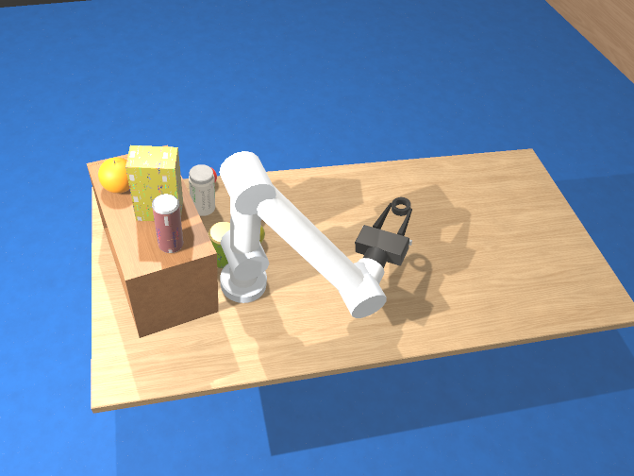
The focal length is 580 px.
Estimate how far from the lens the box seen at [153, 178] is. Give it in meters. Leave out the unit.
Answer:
1.16
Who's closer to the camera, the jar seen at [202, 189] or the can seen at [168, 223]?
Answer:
can
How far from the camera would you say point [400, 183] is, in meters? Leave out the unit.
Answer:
1.77
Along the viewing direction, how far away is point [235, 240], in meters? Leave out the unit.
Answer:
1.29
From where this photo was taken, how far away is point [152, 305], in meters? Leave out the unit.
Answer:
1.27
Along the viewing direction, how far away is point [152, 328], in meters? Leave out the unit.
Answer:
1.34
